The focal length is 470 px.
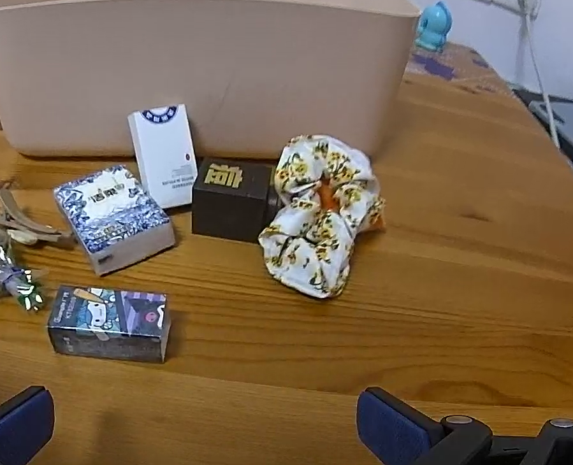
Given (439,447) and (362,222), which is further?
(362,222)

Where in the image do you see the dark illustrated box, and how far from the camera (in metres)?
(108, 325), 0.187 metres

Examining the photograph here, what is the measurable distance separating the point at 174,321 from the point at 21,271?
83 mm

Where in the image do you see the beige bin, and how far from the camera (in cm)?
(192, 71), 26.9 cm

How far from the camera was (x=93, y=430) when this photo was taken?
172mm

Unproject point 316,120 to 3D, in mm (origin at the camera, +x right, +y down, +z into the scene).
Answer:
(21, -73, 307)

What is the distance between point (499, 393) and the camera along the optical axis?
0.22m

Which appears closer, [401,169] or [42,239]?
[42,239]

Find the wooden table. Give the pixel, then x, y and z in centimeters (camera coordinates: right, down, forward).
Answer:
(470, 279), at (11.3, 2.6, 27.6)

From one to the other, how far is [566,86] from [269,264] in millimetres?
754

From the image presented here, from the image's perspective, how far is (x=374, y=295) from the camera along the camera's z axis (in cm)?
25.4

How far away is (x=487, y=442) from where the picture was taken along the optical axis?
0.269ft

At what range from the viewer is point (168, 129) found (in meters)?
0.27

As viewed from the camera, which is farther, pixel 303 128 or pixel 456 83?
pixel 456 83

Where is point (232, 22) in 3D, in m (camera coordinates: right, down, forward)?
(-0.027, -0.119, 0.250)

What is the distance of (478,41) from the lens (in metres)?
0.69

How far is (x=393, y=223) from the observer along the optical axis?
0.30 metres

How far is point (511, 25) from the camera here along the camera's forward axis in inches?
26.15

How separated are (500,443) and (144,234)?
0.20 metres

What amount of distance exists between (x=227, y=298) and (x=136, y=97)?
0.454ft
